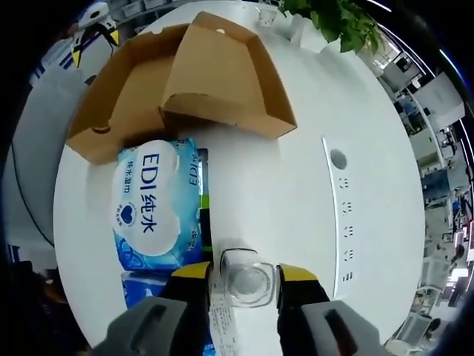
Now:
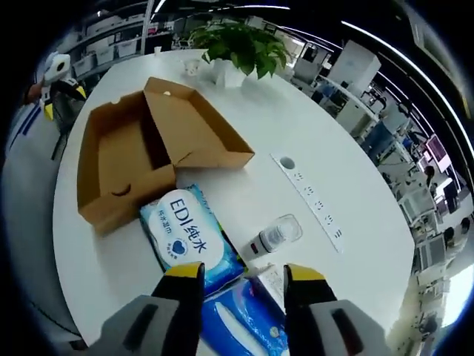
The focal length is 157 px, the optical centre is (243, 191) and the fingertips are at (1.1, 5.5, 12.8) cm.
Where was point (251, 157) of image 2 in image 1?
[290, 130]
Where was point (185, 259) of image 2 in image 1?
[128, 233]
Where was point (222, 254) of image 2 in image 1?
[172, 246]
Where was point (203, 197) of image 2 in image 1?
[195, 160]
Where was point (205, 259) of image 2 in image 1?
[147, 243]
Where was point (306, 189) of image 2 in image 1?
[345, 204]
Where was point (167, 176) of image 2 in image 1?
[152, 119]
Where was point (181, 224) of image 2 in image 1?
[141, 187]
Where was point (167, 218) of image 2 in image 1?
[132, 174]
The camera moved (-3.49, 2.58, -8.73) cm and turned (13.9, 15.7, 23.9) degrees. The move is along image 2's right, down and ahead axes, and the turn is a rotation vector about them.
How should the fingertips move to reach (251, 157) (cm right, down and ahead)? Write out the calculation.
In image 1: (290, 130)
Lens distortion: small
With the camera's turn undone = (290, 130) rotated by (-13.9, -15.7, -23.9) degrees = (227, 167)
Parallax in x = 227 - 251 = -24 px
Pixels from centre = 227 - 243 = -16 px
Depth = (focal length * move right - pixels from centre * move ahead) / parallax = (157 * (-3.49) - (-16) * (-8.73)) / (-24) = (-547.93 - 139.68) / (-24) = -687.61 / (-24) = 28.7 cm
Right of the camera = (x - centre x) * depth / focal length = (251 - 243) * 28.7 / 157 = 1.5 cm
Down from the camera = (y - centre y) * depth / focal length = (157 - 191) * 28.7 / 157 = -6.2 cm
Offset = (right, down, depth) - fingertips = (1.5, -6.2, 28.7) - (1.1, 5.5, 12.8) = (0.4, -11.7, 15.9) cm
If I closed now, would that point be between the fingertips? no
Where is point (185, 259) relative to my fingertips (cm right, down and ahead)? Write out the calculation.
In image 1: (128, 233)
Lens distortion: too large to triangulate
Depth by eye ~ 15.1 cm
Right of the camera ~ -6.4 cm
Down from the camera ~ 7.5 cm
Offset = (right, down, depth) - fingertips = (-6.4, 7.5, 15.1) - (1.1, 5.5, 12.8) = (-7.5, 2.0, 2.3) cm
If I closed now, would that point be between the fingertips? no
